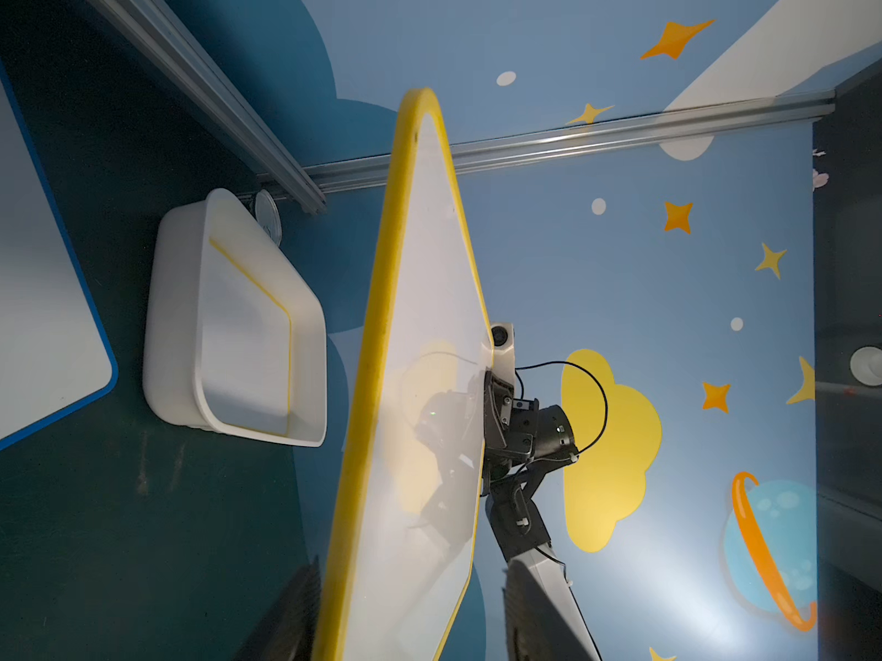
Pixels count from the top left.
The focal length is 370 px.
<question>How far ahead of the fingertips is the blue-edged whiteboard located at [3, 359], measured along the gripper's pointing direction?
A: 0.148 metres
B: 0.085 metres</question>
<answer>A: 0.148 metres</answer>
<question>Which side of the fingers is the blue-edged whiteboard located at [3, 359] on, and how far over?
A: left: 0.263 metres
B: right: 0.263 metres</question>
<answer>A: left: 0.263 metres</answer>
